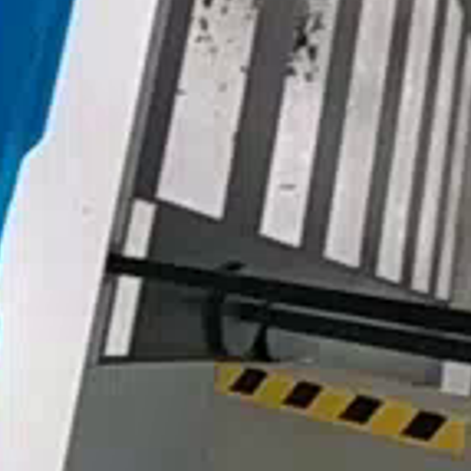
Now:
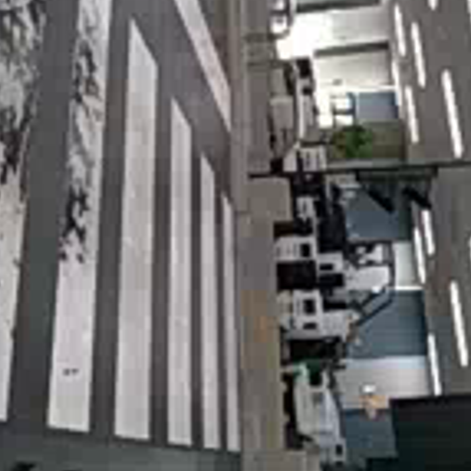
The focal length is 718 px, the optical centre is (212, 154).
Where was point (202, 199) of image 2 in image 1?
[445, 37]
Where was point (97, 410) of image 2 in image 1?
[309, 228]
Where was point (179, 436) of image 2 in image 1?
[388, 271]
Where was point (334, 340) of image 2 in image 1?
out of view
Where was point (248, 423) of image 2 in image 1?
[462, 274]
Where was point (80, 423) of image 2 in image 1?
[292, 238]
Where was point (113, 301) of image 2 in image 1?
[337, 126]
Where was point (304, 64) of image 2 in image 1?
out of view
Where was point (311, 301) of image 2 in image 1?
out of view
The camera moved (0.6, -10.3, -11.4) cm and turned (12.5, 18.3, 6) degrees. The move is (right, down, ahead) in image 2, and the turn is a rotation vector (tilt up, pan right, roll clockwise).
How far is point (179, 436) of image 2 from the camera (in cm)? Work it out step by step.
Same point in image 1: (388, 271)
Lens distortion: small
Corrected for the turn = (388, 271) rotated by (-12.5, -18.3, -6) degrees = (178, 427)
Parallax in y = 427 - 436 = -9 px, too small to triangulate
Depth by eye ~ 422.3 cm
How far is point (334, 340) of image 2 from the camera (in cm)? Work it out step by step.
Same point in image 1: out of view, so can't triangulate
Depth by eye ~ 935.8 cm
